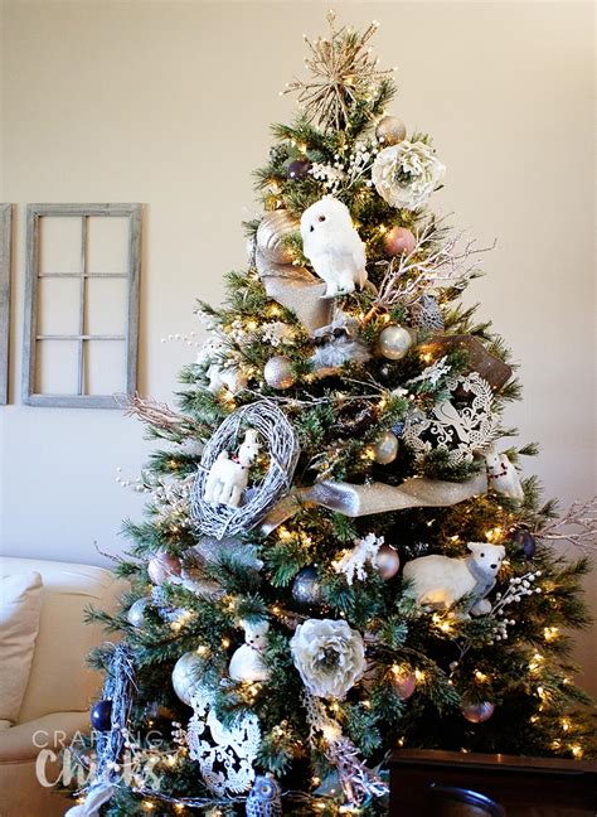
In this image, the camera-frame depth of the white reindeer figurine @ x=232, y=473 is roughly 2.47 metres.
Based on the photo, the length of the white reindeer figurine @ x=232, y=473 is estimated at 0.19 metres.
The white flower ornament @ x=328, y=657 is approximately 0.18 metres in width.
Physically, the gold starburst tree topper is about 0.30 metres in length.
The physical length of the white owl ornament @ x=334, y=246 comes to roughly 0.23 metres.
